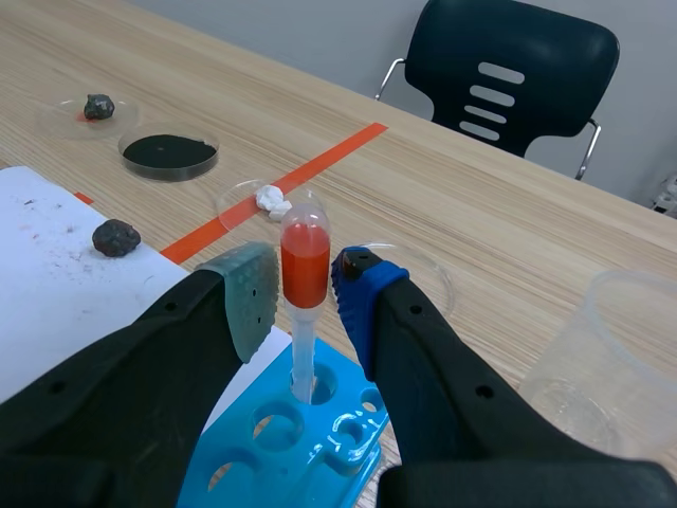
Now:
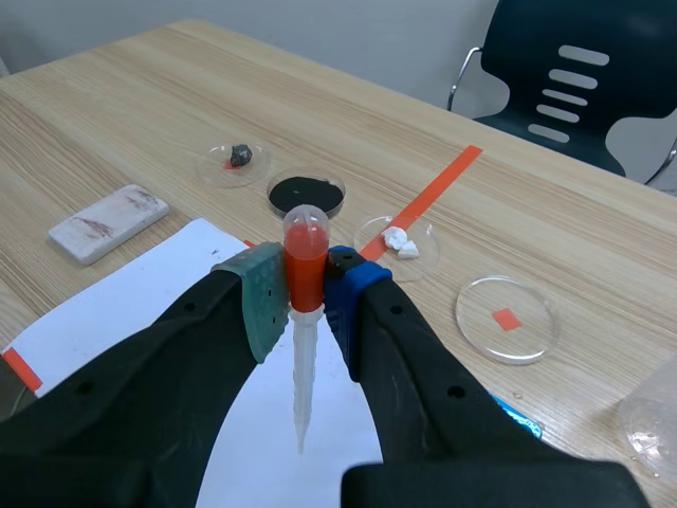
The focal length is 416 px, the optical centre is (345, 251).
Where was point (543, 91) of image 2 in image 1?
[465, 107]
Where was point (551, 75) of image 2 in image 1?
[472, 91]
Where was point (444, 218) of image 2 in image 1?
[334, 185]
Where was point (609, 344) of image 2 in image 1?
[512, 319]
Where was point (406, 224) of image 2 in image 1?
[288, 188]
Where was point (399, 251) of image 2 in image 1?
[270, 211]
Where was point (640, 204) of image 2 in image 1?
[549, 186]
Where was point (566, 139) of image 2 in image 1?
hidden
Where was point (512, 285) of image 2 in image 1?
[404, 254]
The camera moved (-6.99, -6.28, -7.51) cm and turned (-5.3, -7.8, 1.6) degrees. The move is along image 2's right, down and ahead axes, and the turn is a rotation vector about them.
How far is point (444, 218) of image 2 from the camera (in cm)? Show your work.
Match in image 1: (334, 185)
Lens distortion: small
Without the rotation = (334, 185) rotated by (5.3, 7.8, -1.6) degrees = (389, 144)
Disparity in y = 144 − 218 = -74 px
Pixels from centre = 144 − 251 = -107 px
Depth = (focal length × move down − pixels from centre × move ahead) ÷ disparity = (416 × (-6.28) − (-107) × (-7.51)) ÷ (-74) = (-2612.48 − 803.57) ÷ (-74) = -3416.05 ÷ (-74) = 46.2 cm
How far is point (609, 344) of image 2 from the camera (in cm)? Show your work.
Match in image 1: (512, 319)
Lens distortion: small
Without the rotation = (512, 319) rotated by (5.3, 7.8, -1.6) degrees = (581, 277)
Disparity in y = 277 − 344 = -67 px
Pixels from centre = 277 − 251 = 26 px
Depth = (focal length × move down − pixels from centre × move ahead) ÷ disparity = (416 × (-6.28) − 26 × (-7.51)) ÷ (-67) = (-2612.48 − (-195.26)) ÷ (-67) = -2417.22 ÷ (-67) = 36.1 cm
